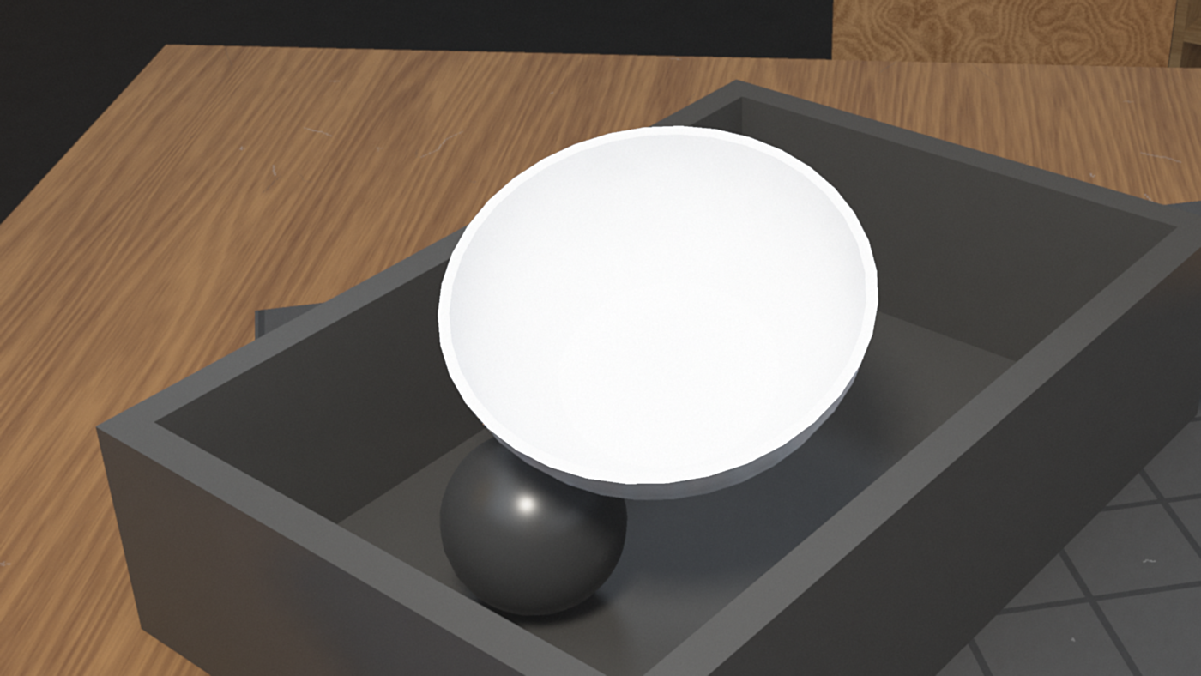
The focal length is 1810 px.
Distance of the ball near [528, 534] from camera < 9 inches? Return a boolean.
False
Order the point at [855, 540] and the bowl near [659, 310] by distance to the camera: which is closest?
That would be the point at [855, 540].
Not the pixel distance, the real one: how far is the point at [637, 306] from the ball near [528, 534]? (in inches) A rough figure will do.
Around 3 inches.
What's farther from the viewpoint: the point at [80, 113] or the point at [1172, 269]?
I'd go with the point at [80, 113].
For the point at [660, 417] and the point at [3, 75], which is farther from the camera?
The point at [3, 75] lies farther out.
